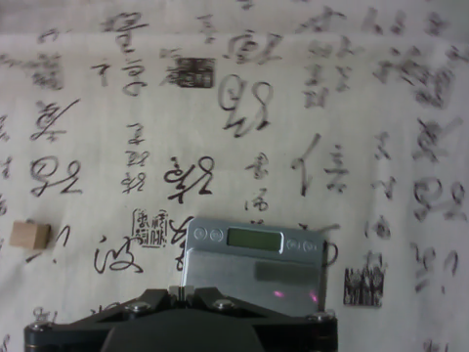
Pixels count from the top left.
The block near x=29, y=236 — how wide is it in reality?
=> approx. 19 mm
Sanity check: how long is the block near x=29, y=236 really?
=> approx. 28 mm
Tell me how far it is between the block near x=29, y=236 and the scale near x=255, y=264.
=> approx. 171 mm
